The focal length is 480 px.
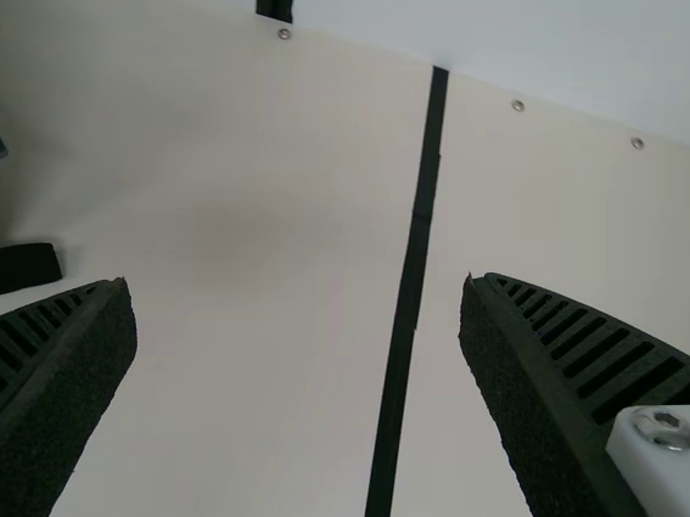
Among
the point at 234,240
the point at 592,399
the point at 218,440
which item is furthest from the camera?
the point at 234,240

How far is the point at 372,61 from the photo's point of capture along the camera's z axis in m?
0.495

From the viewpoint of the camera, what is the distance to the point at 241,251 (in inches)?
14.98

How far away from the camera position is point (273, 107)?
0.445 meters

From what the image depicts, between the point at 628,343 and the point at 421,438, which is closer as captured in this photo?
the point at 628,343

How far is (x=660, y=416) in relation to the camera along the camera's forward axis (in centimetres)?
6.4

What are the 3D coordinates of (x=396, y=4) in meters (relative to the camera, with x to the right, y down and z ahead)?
(0.049, -0.244, 0.458)

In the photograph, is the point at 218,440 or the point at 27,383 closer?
the point at 27,383

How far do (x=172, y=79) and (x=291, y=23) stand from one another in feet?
0.473

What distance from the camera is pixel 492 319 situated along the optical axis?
0.097 metres

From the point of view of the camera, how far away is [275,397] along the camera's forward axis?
341mm

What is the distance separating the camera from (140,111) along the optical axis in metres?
0.414

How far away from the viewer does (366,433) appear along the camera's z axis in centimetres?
34.4

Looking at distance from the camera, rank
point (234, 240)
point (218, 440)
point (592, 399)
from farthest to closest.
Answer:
point (234, 240) > point (218, 440) > point (592, 399)

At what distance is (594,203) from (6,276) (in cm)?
51.4

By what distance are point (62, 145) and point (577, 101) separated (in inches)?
19.97

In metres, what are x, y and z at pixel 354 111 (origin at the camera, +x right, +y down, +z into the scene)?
(0.009, -0.142, 0.463)

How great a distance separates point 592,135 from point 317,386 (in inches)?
15.76

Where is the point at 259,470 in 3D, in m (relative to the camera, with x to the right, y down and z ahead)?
(-0.057, 0.142, 0.319)

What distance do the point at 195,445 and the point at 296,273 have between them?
0.145m

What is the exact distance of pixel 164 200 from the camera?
15.14 inches

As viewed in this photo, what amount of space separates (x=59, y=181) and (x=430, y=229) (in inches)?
12.19

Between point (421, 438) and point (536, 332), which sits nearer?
point (536, 332)
